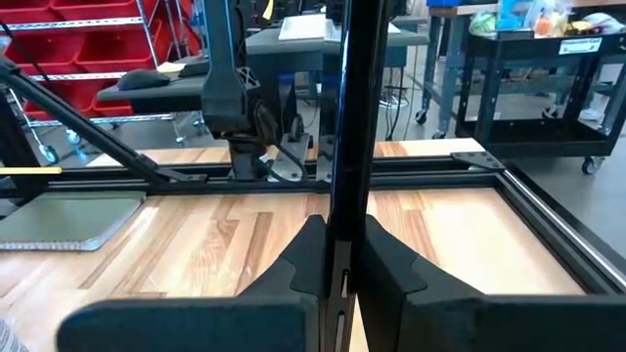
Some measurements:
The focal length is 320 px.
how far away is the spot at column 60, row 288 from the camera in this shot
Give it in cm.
The camera is 33.7 centimetres from the spot at column 60, row 288.

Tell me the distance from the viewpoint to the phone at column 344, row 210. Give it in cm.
It's about 8.6 centimetres away.

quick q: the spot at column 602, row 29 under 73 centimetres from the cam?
No.

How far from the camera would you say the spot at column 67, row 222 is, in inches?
About 17.0 inches.

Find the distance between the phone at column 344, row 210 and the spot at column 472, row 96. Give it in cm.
About 252.5 centimetres.

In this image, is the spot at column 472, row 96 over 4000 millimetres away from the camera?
No.

